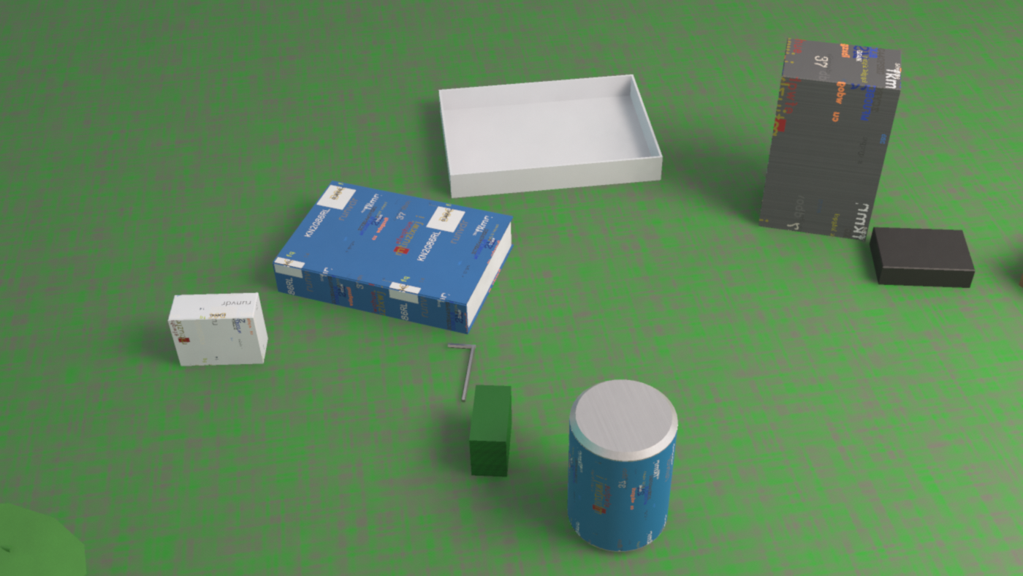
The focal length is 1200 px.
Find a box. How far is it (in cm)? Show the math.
Pixel: (830, 137)
Edges: (817, 233), (847, 45)
Size in pixels = √((847 − 817)² + (233 − 45)²) = 190 px
Real size ≈ 17.7 cm
Distance = focal length × real size ÷ size in pixels = 1200 × 17.7 ÷ 190 = 111.8 cm
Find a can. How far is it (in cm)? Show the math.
Pixel: (620, 464)
Edges: (620, 551), (624, 379)
Size in pixels = √((624 − 620)² + (551 − 379)²) = 172 px
Real size ≈ 12.6 cm
Distance = focal length × real size ÷ size in pixels = 1200 × 12.6 ÷ 172 = 87.9 cm
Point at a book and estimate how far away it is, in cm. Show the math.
Pixel: (396, 256)
Edges: (295, 231), (497, 277)
Size in pixels = √((497 − 295)² + (277 − 231)²) = 207 px
Real size ≈ 18.8 cm
Distance = focal length × real size ÷ size in pixels = 1200 × 18.8 ÷ 207 = 109.0 cm
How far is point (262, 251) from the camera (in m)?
1.127
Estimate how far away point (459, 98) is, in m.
1.282
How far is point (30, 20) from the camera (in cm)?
145.4
